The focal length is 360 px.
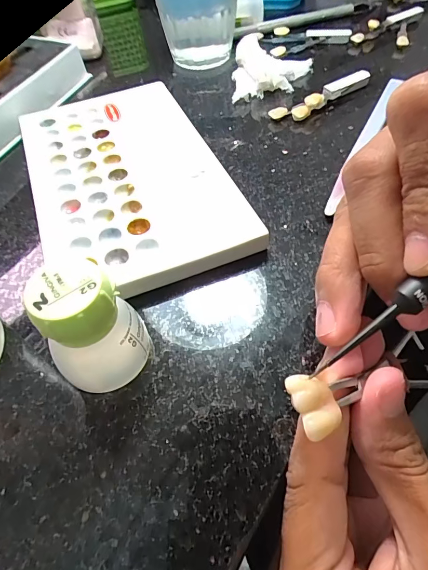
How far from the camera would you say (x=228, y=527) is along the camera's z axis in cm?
10.4

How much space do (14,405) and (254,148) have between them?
0.570 ft

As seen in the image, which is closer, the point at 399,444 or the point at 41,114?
the point at 399,444

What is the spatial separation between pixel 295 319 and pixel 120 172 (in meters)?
0.118

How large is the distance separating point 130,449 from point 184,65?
270mm

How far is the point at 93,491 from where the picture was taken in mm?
112

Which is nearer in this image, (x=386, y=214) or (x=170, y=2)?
(x=386, y=214)

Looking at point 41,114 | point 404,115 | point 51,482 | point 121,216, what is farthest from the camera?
point 41,114

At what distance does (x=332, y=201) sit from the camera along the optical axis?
0.175 m

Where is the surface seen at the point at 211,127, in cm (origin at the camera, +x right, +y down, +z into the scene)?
(-0.1, -9.8, 22.5)

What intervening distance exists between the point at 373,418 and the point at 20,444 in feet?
0.374

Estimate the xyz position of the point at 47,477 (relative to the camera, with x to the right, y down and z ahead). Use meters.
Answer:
(-0.053, 0.061, 0.115)

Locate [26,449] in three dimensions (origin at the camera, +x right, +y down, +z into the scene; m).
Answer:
(-0.062, 0.055, 0.120)

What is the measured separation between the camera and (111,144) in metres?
0.204

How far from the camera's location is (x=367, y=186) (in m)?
0.106

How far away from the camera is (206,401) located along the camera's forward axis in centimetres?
12.6

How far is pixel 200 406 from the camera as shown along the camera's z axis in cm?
12.5

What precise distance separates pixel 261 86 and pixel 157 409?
0.701 ft

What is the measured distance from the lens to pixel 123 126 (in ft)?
0.692

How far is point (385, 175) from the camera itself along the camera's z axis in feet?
0.337

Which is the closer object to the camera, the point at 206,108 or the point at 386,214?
the point at 386,214

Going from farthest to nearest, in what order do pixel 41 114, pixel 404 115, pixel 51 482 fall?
pixel 41 114
pixel 51 482
pixel 404 115

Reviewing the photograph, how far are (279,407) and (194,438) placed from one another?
3.1cm
